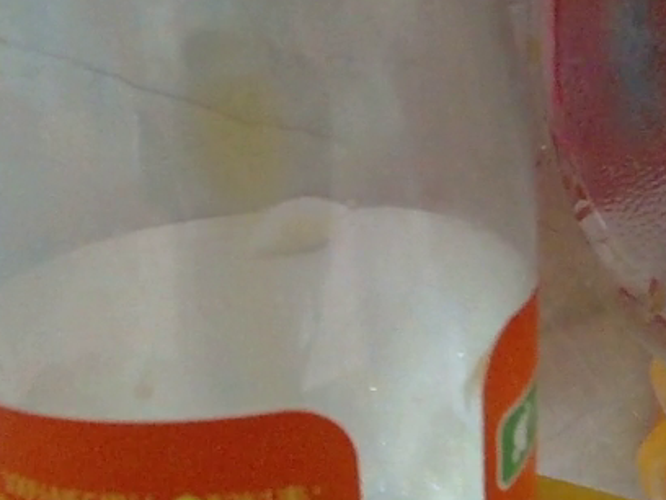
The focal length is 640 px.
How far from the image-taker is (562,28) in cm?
9.0

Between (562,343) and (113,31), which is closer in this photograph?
(113,31)

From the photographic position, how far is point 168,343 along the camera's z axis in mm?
49

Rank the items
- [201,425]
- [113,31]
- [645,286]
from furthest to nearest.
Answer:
[645,286] > [113,31] > [201,425]

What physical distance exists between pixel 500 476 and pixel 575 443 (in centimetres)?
6.4

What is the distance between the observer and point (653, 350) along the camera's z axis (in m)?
0.107

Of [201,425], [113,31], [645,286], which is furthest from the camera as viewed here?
[645,286]

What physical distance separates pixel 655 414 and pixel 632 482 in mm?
14

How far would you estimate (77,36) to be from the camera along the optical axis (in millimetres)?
81

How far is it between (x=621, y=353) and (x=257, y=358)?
7.9 centimetres

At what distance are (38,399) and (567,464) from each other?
9.5 centimetres

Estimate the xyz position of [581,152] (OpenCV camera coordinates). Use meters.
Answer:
(0.035, -0.014, 0.095)

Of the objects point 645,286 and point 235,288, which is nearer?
point 235,288

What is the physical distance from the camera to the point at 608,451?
11.4 centimetres

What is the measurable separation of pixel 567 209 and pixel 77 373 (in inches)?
2.98

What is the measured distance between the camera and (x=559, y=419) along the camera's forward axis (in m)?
0.111

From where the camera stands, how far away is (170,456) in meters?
0.044

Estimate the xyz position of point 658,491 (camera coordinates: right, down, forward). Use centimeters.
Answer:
(5.8, 4.3, 11.8)

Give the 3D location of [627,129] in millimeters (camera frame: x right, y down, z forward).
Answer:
(41, -17, 93)

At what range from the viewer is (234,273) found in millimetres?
53

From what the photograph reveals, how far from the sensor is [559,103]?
0.093m

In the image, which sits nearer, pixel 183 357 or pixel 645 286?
pixel 183 357
